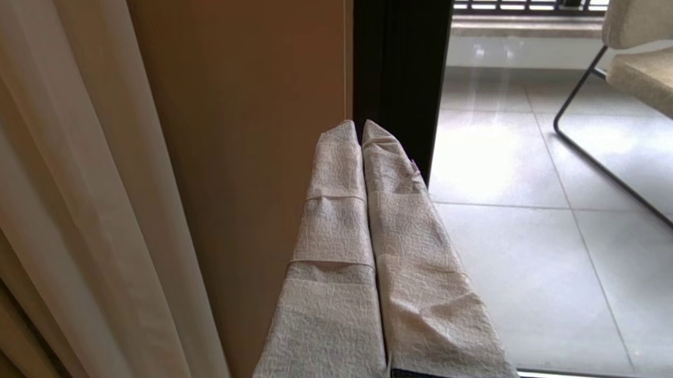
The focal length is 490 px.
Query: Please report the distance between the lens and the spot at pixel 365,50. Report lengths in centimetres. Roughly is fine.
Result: I'd estimate 58 cm.
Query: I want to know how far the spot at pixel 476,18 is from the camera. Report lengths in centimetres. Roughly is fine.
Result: Approximately 208 cm.
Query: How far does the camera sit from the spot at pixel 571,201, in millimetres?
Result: Approximately 1718 mm.
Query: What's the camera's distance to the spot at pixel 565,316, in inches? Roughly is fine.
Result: Its depth is about 55 in.
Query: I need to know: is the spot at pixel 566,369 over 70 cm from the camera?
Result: Yes.
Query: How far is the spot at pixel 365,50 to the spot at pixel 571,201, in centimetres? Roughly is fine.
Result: 140 cm or so.
